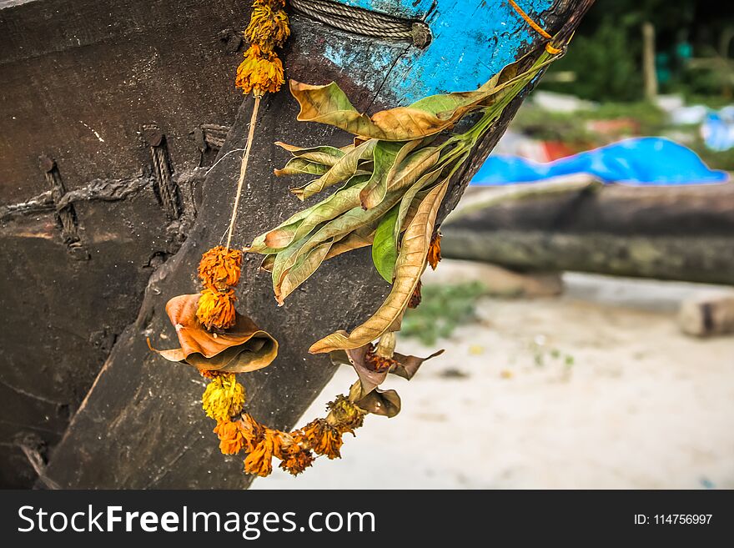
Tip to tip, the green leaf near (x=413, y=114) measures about 0.222 metres.
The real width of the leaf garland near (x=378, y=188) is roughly 0.181 metres.
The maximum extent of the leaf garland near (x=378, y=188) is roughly 0.325 metres.
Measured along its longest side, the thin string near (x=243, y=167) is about 0.148 metres.
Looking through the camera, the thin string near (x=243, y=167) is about 1.063 metres away.
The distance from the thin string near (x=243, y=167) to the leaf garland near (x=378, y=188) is 0.167 metres.
